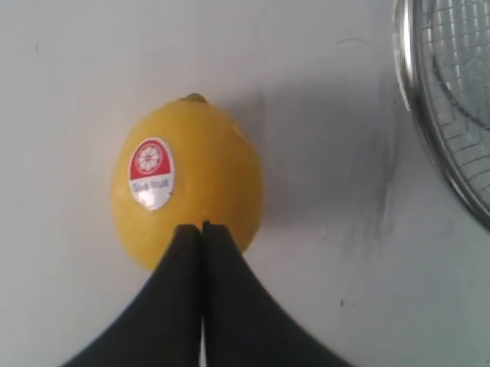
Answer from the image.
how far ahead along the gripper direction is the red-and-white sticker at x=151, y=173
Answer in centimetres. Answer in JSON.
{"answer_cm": 3.6}
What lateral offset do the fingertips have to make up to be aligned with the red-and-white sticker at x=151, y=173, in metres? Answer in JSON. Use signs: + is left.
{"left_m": 0.016}
